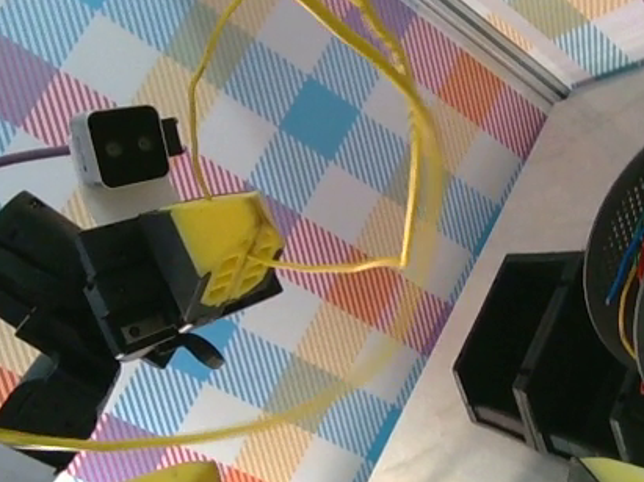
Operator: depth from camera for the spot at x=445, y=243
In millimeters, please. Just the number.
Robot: 928
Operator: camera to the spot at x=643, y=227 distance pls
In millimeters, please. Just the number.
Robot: 341
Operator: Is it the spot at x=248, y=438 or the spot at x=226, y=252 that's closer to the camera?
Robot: spot at x=226, y=252
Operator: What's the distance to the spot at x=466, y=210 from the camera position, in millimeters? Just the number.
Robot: 937
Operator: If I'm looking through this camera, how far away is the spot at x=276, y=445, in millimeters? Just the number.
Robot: 862
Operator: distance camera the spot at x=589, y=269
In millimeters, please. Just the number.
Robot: 362
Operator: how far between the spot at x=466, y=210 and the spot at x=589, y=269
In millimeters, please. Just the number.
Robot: 582
